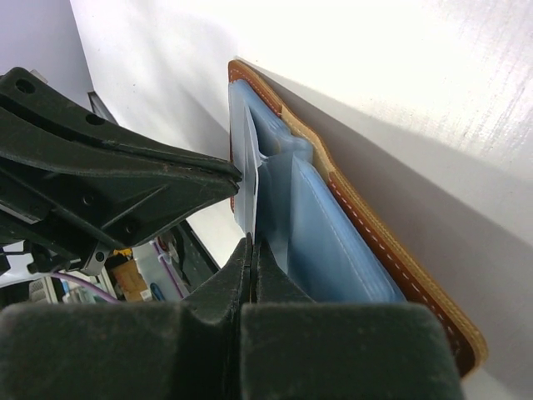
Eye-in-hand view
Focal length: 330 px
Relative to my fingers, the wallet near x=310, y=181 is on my right.
